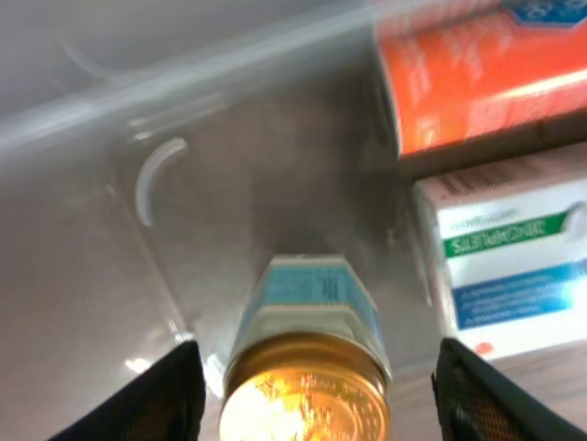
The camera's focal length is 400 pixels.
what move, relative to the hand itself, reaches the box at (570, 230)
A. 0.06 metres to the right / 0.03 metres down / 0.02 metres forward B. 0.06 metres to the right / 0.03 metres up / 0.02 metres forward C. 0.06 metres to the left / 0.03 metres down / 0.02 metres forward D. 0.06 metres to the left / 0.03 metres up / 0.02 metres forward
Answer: B
